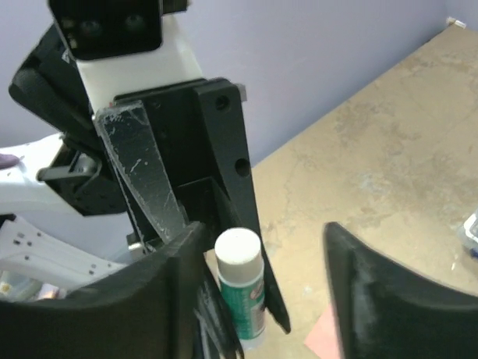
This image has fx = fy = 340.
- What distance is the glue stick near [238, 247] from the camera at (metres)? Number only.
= 0.137
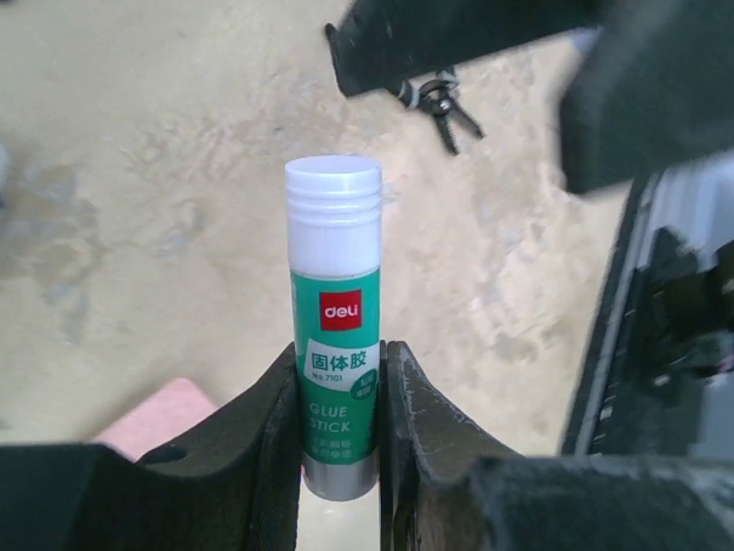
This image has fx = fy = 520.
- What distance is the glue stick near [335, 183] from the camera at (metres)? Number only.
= 0.098
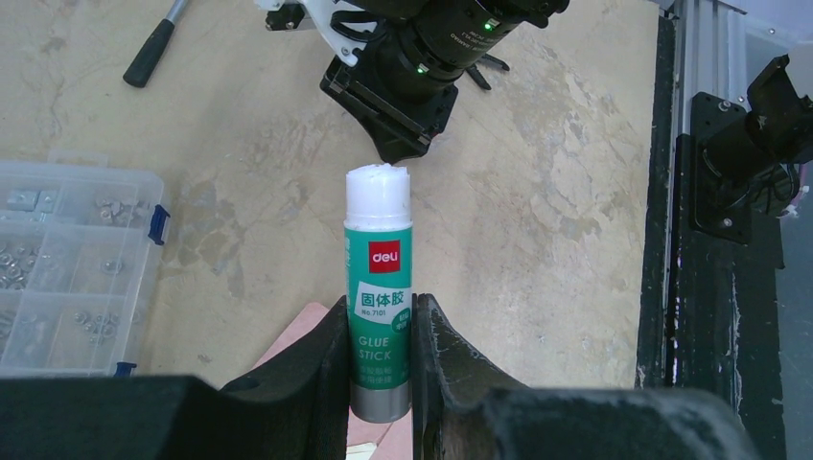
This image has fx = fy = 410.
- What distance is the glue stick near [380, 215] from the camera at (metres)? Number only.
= 0.110
